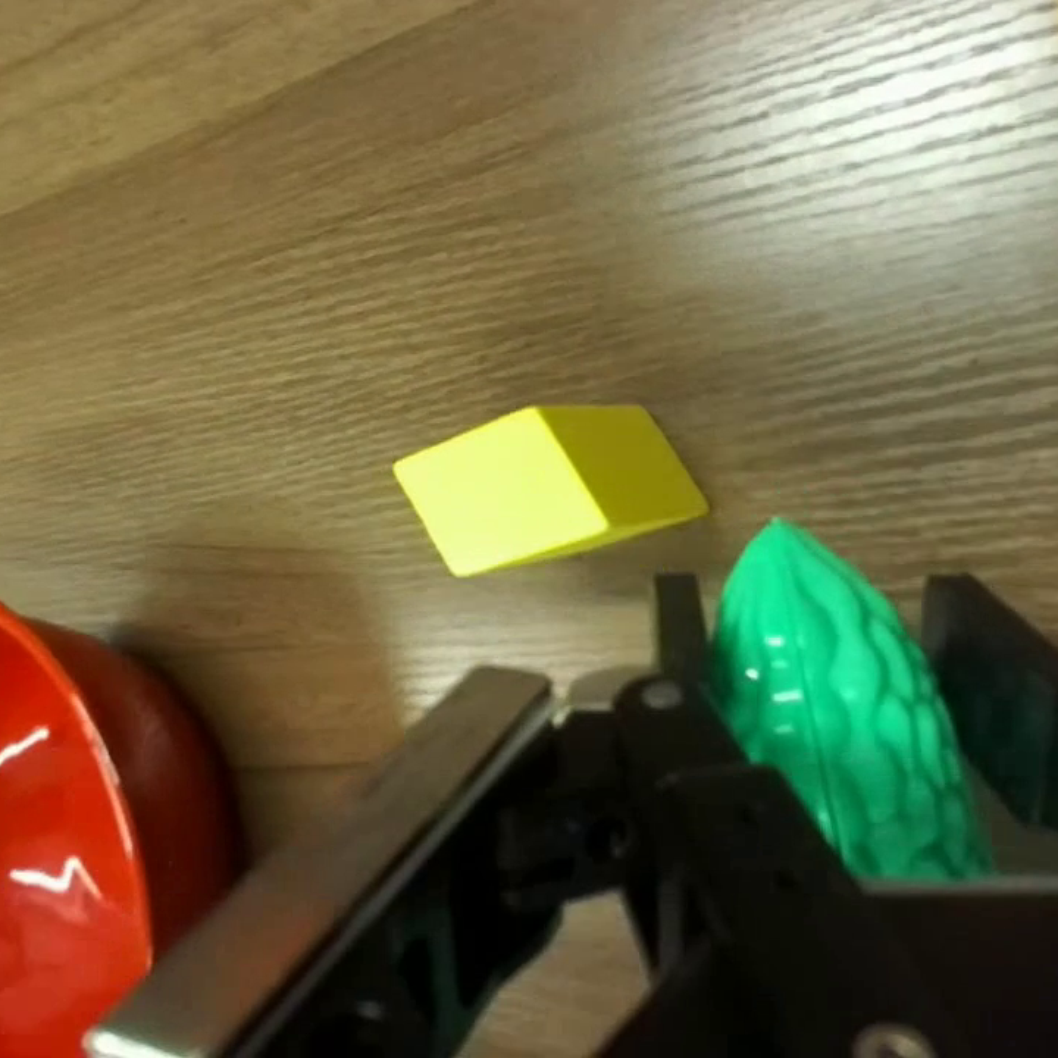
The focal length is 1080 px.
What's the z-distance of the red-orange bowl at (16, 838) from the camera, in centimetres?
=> 36.6 centimetres
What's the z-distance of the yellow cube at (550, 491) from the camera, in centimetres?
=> 20.2 centimetres
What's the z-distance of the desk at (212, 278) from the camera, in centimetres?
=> 31.1 centimetres
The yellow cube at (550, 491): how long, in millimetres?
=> 56 millimetres
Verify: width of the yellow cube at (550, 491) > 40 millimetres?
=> No
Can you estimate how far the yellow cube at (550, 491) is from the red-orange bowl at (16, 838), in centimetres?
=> 27.8 centimetres
